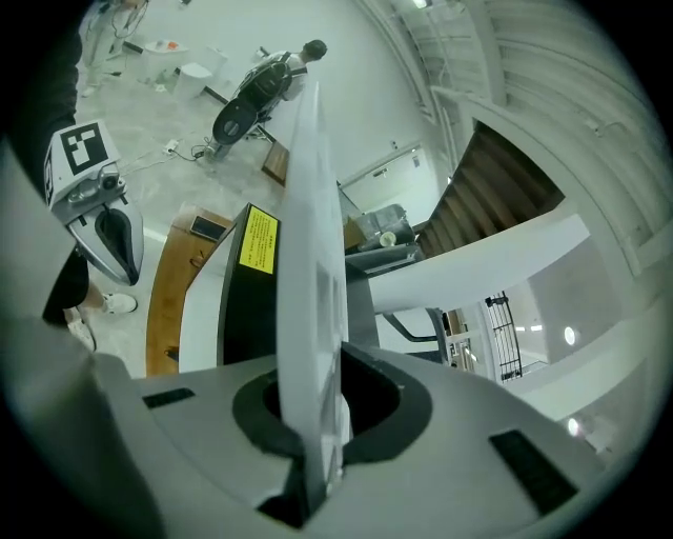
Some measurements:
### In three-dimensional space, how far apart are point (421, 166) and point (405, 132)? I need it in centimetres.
93

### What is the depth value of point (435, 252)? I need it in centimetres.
267

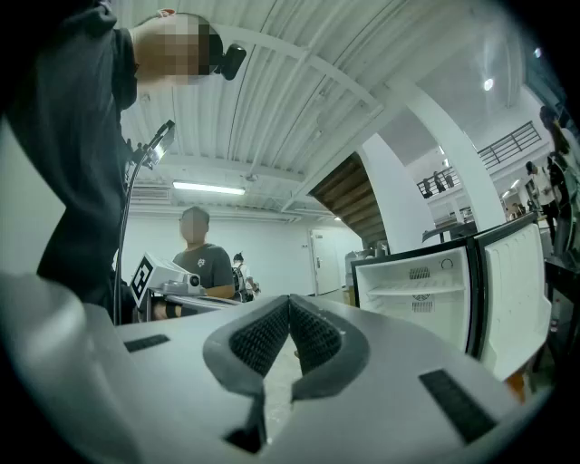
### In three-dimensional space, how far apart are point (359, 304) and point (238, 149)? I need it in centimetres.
229

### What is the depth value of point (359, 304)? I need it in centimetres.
49

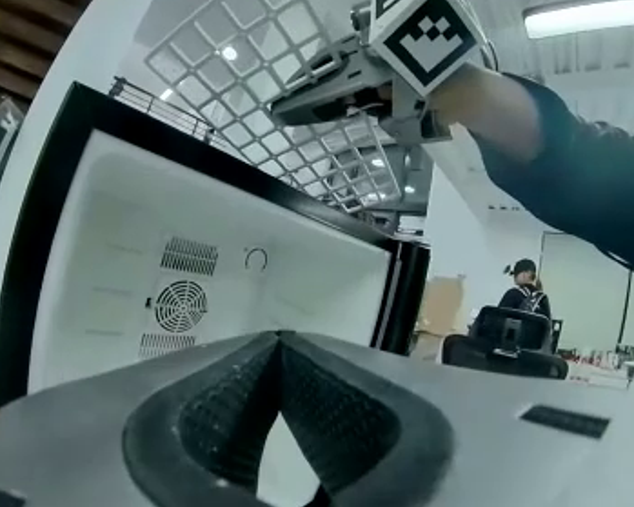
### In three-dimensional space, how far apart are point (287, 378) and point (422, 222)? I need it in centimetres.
602

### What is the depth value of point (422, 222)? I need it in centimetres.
567

